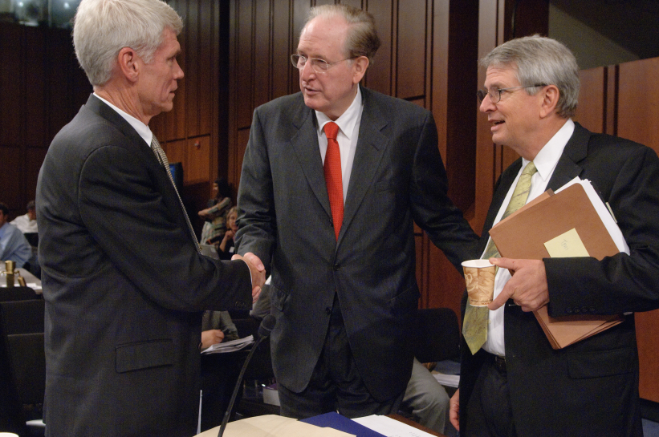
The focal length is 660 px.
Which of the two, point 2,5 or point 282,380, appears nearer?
point 282,380

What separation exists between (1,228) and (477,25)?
5497mm

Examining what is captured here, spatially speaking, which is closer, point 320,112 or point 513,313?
point 513,313

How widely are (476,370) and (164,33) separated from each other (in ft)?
4.07

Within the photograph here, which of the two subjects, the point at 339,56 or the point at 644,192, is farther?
the point at 339,56

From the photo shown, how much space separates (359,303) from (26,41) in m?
14.0

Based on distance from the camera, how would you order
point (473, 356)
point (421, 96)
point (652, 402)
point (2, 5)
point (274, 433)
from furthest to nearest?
point (2, 5)
point (421, 96)
point (652, 402)
point (473, 356)
point (274, 433)

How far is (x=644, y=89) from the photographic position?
4571 millimetres

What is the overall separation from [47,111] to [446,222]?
13762 millimetres

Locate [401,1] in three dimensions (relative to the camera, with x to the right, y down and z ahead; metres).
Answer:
(0.71, -2.13, 6.45)

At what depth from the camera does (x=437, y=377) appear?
381 centimetres

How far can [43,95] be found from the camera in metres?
14.0

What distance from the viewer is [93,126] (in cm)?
153

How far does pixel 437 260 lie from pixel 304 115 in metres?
4.17

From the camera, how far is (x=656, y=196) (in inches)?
62.3

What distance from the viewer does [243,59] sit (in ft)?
31.7

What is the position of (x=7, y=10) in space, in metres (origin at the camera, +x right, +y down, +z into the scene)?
(-6.85, -4.42, 13.77)

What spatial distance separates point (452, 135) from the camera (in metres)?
5.92

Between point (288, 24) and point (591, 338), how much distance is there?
24.9 feet

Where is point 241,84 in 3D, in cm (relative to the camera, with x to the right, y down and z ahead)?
(-131, -199, 971)

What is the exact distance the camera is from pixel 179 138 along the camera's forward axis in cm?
1155

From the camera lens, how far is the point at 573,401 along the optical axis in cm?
161

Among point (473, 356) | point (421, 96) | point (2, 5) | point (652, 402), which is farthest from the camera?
point (2, 5)
